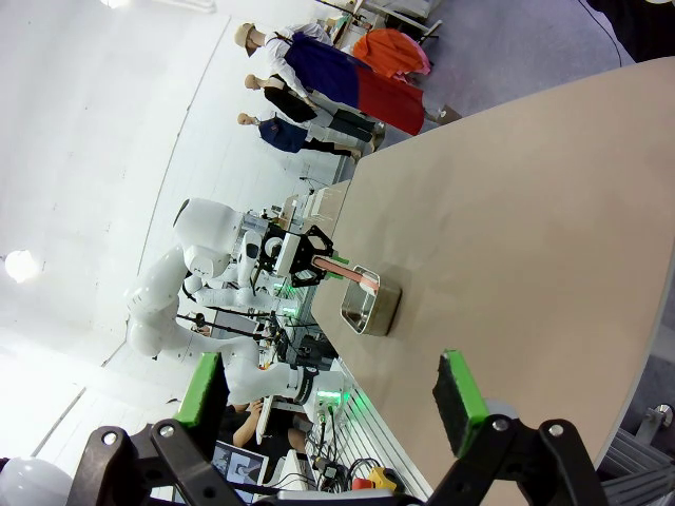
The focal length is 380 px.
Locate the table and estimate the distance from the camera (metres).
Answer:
[527,233], 0.459 metres

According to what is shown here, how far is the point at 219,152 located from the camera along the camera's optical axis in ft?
14.865

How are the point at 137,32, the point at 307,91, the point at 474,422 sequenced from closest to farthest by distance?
1. the point at 474,422
2. the point at 307,91
3. the point at 137,32

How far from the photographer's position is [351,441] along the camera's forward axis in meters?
1.073

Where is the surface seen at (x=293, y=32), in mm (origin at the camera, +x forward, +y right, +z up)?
(2308, -319, 1570)

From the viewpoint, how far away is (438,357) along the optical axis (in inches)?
22.36

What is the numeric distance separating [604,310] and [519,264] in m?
0.155

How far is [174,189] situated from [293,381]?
3.991 meters

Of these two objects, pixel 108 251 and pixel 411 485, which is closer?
pixel 411 485

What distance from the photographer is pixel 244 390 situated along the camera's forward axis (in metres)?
1.105

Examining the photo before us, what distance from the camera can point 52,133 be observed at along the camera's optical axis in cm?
380.8

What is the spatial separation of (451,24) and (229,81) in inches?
110.02

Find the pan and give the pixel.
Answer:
(371, 306)

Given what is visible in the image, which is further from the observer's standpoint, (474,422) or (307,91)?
(307,91)

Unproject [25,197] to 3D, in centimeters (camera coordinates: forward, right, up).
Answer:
(381.4, -420.0, 81.7)

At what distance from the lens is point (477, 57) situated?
2.602 m

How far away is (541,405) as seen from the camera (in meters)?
0.353

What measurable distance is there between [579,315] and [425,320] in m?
0.315

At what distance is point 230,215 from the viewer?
2.327 feet
